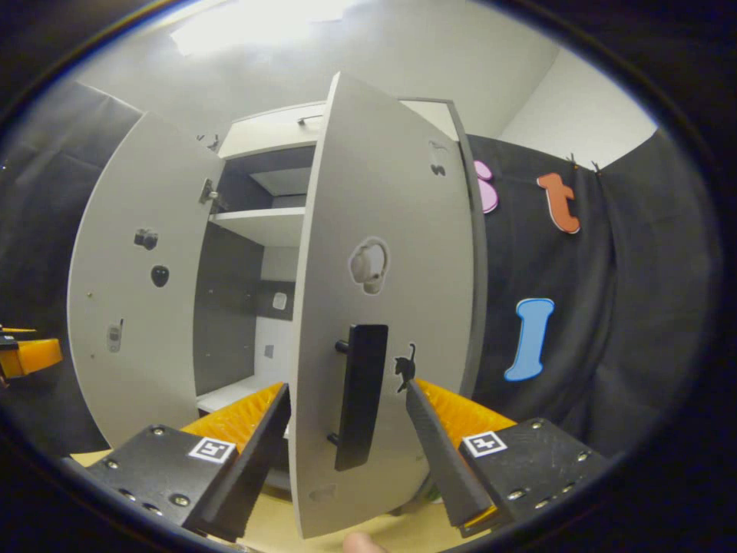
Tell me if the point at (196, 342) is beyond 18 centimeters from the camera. Yes.
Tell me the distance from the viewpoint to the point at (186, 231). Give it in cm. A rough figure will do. 34 centimeters.
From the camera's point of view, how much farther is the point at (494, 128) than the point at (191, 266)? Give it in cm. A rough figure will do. 123 centimeters.
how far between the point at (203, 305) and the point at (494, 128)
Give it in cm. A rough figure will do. 244 centimeters.
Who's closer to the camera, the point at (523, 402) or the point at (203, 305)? The point at (203, 305).
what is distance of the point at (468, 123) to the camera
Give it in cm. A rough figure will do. 160 centimeters.
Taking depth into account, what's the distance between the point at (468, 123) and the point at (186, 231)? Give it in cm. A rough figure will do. 224 centimeters.
